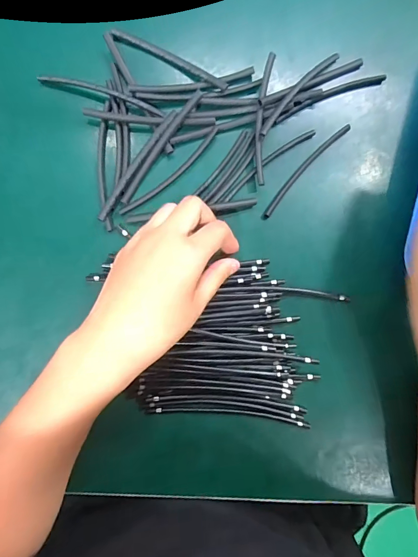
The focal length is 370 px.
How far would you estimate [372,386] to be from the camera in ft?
1.104

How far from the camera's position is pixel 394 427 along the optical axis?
0.332 m

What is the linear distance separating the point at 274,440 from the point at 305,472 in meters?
0.040

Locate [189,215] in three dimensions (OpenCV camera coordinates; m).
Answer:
(-0.014, -0.047, 0.278)

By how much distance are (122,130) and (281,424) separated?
298 mm

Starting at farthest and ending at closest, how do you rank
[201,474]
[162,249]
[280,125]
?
[280,125]
[201,474]
[162,249]

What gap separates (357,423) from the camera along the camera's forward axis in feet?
1.091

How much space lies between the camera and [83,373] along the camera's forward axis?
23.8 centimetres

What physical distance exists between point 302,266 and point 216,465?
0.194 metres

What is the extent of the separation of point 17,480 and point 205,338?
16.0 cm

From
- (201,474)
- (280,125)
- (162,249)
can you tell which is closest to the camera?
(162,249)

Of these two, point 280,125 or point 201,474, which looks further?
point 280,125

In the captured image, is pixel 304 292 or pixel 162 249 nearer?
pixel 162 249

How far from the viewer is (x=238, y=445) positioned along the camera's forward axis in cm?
32.7

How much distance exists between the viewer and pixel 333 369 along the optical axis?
0.333m

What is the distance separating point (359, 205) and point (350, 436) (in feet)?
0.696

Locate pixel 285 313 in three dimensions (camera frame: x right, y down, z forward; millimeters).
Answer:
(68, 31, 327)

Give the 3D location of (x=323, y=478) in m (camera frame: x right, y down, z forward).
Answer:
(0.103, 0.180, 0.329)

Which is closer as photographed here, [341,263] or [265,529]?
[265,529]

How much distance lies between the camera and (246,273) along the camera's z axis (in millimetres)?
324

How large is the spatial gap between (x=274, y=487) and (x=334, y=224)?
247mm

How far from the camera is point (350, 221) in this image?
34.4 centimetres

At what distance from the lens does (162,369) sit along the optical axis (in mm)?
307
